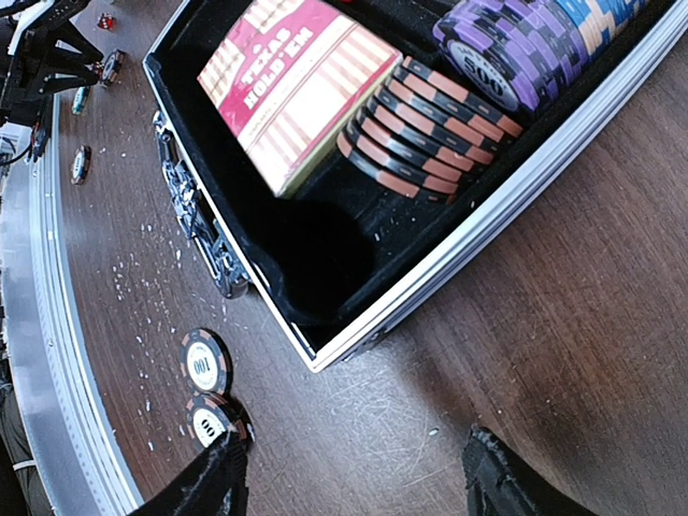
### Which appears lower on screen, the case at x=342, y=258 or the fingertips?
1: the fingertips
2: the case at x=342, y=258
1

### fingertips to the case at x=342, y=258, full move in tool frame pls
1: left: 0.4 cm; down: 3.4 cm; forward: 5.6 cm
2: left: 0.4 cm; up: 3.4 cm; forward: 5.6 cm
2

